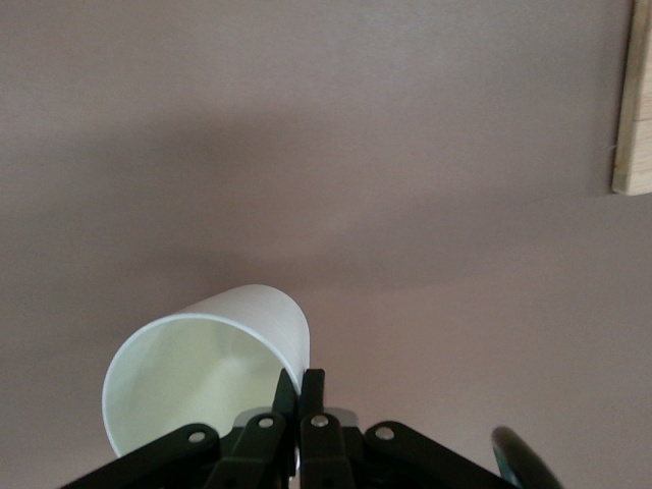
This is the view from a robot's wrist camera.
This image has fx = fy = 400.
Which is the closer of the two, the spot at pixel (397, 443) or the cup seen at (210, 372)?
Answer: The spot at pixel (397, 443).
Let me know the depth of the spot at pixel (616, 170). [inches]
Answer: ~11.4 inches.
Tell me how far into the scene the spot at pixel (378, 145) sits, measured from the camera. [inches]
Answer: ~10.7 inches.
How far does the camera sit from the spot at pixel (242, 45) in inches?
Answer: ~9.5 inches.
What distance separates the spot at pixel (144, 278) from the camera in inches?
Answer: ~11.5 inches.
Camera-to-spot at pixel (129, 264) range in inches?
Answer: ~11.3 inches.
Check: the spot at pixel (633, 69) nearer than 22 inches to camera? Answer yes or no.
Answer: Yes.
